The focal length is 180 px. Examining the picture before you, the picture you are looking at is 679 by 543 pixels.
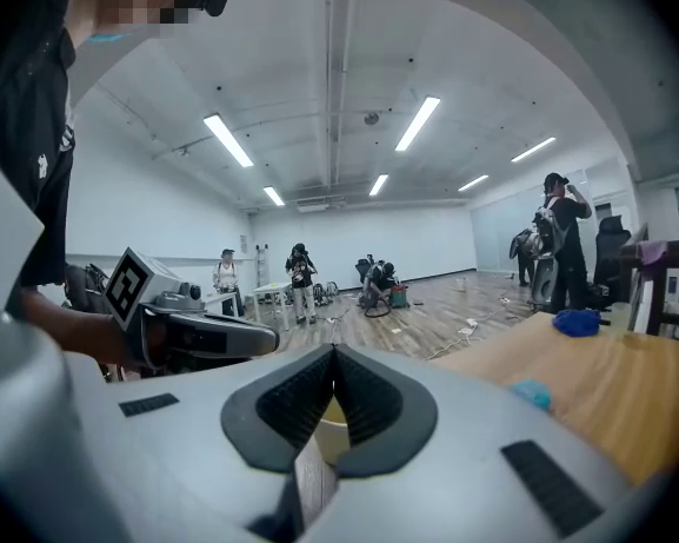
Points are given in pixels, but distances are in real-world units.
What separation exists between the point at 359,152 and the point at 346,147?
0.41 meters

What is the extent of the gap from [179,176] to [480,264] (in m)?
9.02

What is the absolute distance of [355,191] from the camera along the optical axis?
17.066ft

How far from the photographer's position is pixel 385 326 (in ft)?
8.78

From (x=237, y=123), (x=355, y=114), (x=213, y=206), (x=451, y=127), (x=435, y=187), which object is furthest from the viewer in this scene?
(x=435, y=187)

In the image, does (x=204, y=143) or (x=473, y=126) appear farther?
(x=473, y=126)

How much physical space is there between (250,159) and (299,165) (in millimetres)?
1604

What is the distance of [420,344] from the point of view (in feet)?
6.46

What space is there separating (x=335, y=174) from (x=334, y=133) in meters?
1.56

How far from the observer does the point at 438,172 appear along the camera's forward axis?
493.5 cm

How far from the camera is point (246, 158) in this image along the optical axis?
7.562 feet

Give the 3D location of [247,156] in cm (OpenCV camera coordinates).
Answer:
(-144.4, -181.3, 227.4)

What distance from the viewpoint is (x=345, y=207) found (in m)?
5.69

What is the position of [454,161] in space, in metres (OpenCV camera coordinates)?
(3.519, -3.231, 4.278)

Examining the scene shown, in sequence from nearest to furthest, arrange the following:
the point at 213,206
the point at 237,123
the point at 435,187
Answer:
the point at 237,123 < the point at 213,206 < the point at 435,187

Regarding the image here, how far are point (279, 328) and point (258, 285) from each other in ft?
11.26

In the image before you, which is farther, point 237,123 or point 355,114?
point 355,114

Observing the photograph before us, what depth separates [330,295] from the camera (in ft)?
18.80

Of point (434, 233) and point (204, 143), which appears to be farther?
point (434, 233)

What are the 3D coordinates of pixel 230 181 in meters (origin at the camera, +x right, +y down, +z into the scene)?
(-2.723, -2.209, 3.655)

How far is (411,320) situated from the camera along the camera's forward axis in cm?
274.5

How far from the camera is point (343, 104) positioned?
2079 millimetres

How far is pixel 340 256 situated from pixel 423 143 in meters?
4.10
